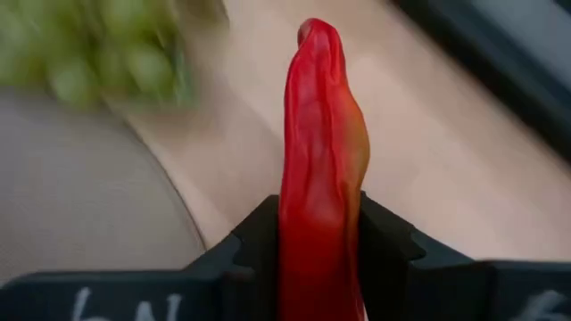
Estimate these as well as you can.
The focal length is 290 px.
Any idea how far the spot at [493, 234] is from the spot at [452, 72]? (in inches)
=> 3.5 in
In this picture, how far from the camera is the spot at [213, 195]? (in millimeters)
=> 143 mm
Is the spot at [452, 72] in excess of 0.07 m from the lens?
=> yes
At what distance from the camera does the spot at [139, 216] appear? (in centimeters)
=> 13.8 cm
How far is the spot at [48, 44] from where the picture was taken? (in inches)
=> 4.4 in
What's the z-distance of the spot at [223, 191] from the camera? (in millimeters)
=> 144 mm
